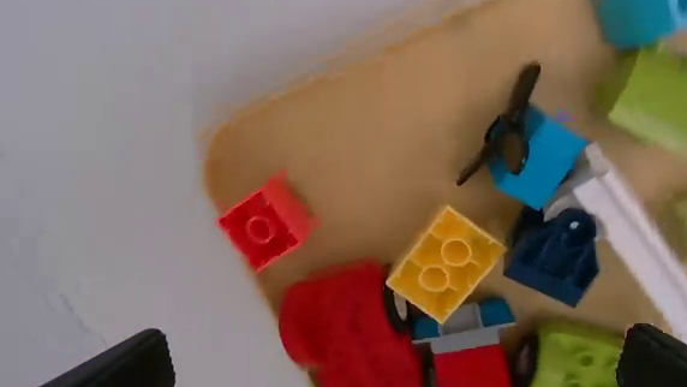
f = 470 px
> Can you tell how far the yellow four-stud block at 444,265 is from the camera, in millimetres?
212 millimetres
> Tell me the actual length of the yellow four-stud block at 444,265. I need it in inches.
1.9 inches
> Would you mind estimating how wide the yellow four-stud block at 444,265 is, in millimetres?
34 millimetres
